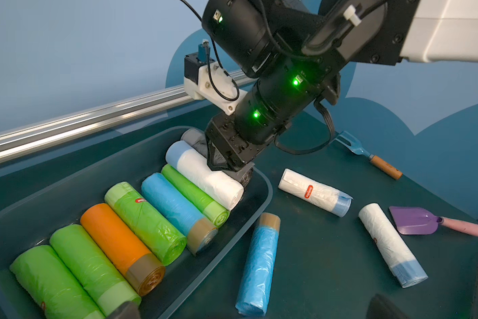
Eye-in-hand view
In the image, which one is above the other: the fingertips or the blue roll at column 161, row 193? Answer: In the image, the blue roll at column 161, row 193 is above the fingertips.
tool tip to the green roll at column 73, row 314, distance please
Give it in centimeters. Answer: About 27.0 centimeters from the green roll at column 73, row 314.
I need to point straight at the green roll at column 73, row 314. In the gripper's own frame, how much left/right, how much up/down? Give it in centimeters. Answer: It's 19.8 centimeters to the left and 15.7 centimeters down.
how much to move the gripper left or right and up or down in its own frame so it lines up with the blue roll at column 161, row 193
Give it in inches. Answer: Aligning the claw with the blue roll at column 161, row 193 in the gripper frame takes 5.7 inches to the left and 4.2 inches down.
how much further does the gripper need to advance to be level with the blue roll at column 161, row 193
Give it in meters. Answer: I'd say 0.253 meters.
